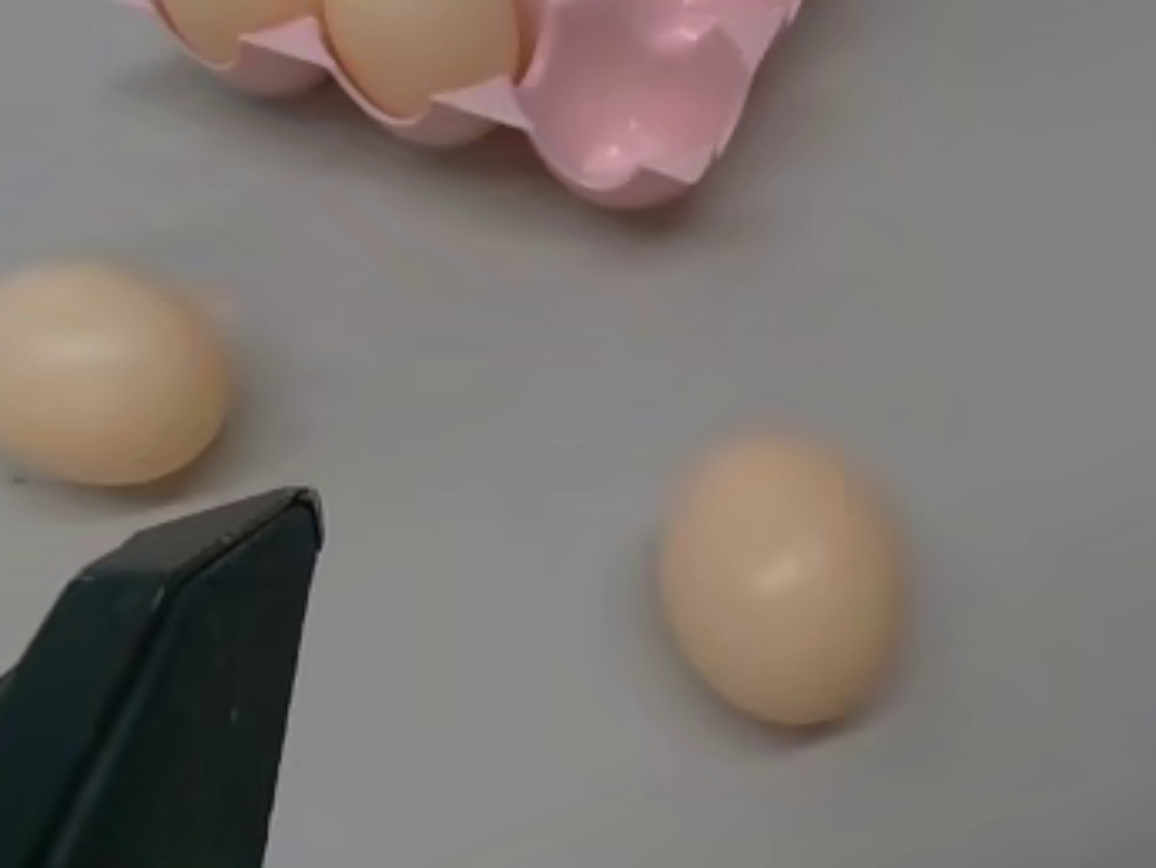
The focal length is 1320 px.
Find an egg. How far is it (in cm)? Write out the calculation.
Pixel: (782, 554)
Endpoints: (782, 437), (782, 725)
Size in the image = 725 - 437 = 288 px
Actual size ≈ 4.5 cm
Distance = focal length * actual size / size in the image = 1320 * 4.5 / 288 = 20.6 cm
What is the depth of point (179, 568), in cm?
7.7
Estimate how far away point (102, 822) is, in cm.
6.4
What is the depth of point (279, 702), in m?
0.091
